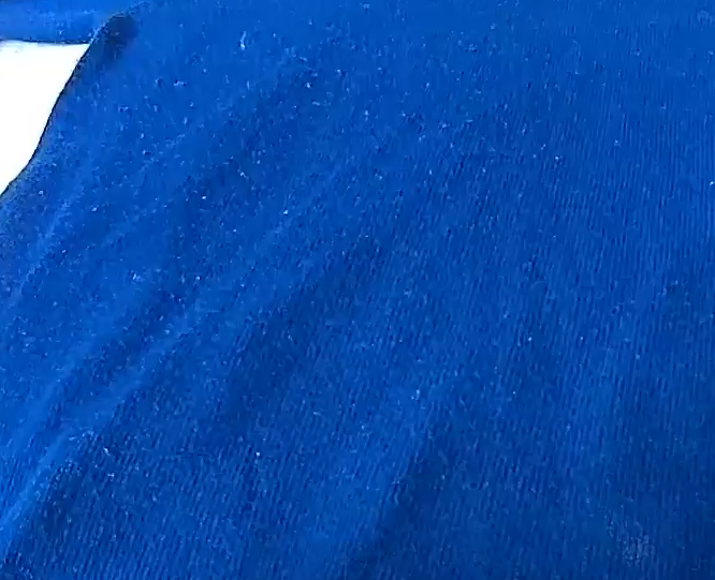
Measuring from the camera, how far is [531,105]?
21.5 cm

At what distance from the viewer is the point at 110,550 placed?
0.142 m

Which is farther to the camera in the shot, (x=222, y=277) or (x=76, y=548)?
(x=222, y=277)

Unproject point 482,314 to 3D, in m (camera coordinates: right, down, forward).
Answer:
(0.026, 0.005, 0.168)

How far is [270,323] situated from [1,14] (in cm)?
23.4

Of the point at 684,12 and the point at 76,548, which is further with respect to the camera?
the point at 684,12

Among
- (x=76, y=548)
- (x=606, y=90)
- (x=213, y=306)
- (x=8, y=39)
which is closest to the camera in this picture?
(x=76, y=548)

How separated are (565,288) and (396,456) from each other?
54 millimetres

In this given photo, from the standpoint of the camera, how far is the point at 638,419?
0.146 meters

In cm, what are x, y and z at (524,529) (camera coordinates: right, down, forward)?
(2.9, 4.2, 13.6)

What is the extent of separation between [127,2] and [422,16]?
4.90 inches

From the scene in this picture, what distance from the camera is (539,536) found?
0.134 metres

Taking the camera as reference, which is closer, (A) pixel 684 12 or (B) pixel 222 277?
(B) pixel 222 277

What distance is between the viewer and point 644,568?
12.7cm

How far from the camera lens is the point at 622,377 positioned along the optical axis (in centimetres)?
15.2

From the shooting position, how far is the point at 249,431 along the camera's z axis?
15.8cm

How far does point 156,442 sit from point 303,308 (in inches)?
1.67

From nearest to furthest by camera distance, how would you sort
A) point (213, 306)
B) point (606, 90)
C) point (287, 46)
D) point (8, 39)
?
point (213, 306) < point (606, 90) < point (287, 46) < point (8, 39)

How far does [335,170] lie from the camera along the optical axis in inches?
8.06

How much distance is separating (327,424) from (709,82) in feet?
0.509

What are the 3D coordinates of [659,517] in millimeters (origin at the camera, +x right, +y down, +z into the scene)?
(54, 40, 133)

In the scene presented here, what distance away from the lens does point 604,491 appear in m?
0.138

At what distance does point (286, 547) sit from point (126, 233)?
9.8cm
